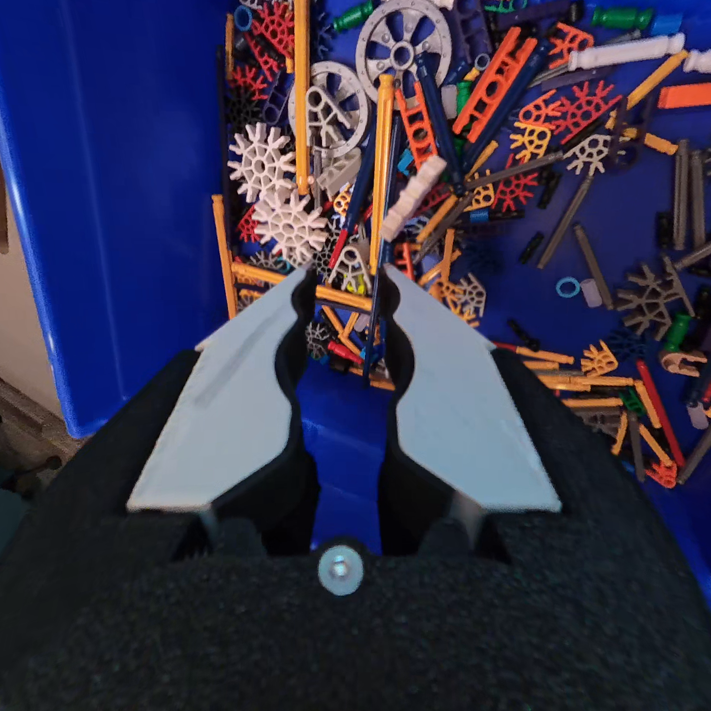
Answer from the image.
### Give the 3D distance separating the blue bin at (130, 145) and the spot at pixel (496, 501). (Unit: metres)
My estimate is 0.175 m.

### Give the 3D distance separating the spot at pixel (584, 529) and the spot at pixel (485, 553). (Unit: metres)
My estimate is 0.015 m.

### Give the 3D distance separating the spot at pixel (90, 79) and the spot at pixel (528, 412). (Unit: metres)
My estimate is 0.169 m.

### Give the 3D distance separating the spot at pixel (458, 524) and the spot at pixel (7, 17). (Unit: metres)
My estimate is 0.167 m.

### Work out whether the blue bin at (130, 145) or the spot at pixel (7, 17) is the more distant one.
The blue bin at (130, 145), by depth.

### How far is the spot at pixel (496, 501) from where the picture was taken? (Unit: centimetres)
6.6 cm or so.

